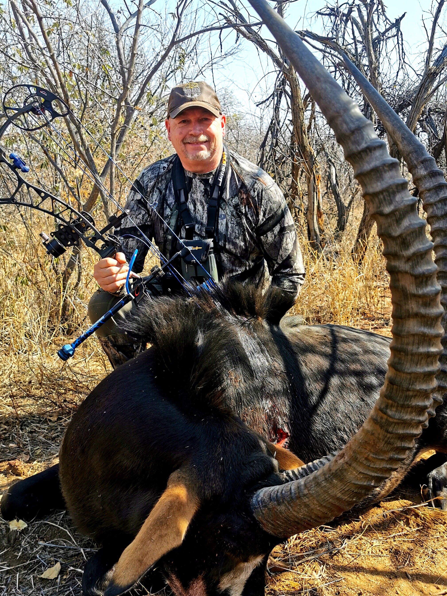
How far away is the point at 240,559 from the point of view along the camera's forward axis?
6.59ft

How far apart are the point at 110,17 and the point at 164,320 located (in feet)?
15.8

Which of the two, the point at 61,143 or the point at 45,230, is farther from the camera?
the point at 45,230

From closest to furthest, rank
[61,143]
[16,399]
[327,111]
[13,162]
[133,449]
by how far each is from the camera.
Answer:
[327,111], [133,449], [13,162], [16,399], [61,143]

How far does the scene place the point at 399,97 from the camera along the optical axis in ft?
28.1

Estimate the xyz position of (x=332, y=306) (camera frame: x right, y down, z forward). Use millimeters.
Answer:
(1109, 84, 5777)

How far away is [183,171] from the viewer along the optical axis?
4.30m

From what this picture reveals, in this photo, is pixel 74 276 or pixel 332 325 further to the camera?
pixel 74 276

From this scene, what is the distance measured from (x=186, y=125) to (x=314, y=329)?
1.73 m

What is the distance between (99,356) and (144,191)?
1.67 meters

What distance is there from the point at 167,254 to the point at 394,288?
2.92 metres

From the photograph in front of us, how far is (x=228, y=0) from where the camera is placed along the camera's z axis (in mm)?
6359

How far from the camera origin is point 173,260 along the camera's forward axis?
12.9 ft

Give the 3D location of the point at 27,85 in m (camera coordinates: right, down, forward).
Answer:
(-1.07, -1.16, 3.25)

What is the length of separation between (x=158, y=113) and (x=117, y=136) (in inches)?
105

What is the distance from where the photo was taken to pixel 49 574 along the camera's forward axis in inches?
108

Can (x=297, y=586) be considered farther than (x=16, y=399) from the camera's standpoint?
No

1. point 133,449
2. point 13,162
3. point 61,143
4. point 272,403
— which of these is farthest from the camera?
point 61,143

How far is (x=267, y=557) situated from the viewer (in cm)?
209

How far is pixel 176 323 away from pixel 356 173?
4.29 feet

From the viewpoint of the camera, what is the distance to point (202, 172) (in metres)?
4.20

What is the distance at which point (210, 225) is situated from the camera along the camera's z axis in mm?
4206

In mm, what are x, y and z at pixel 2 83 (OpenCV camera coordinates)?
(-2279, -2207, 6154)
